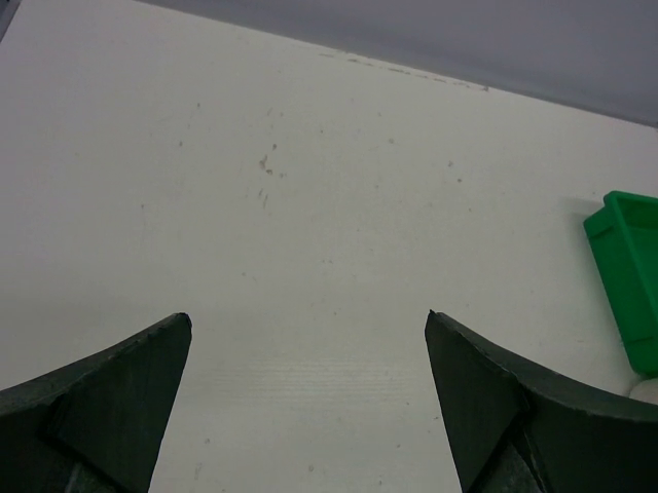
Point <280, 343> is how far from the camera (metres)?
0.385 metres or so.
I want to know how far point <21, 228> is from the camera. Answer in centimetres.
36.4 centimetres.
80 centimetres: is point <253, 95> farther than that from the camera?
no
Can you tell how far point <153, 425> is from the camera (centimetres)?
11.3 centimetres.
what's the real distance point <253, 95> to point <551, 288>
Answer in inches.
roughly 18.0 inches
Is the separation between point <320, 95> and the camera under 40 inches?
yes
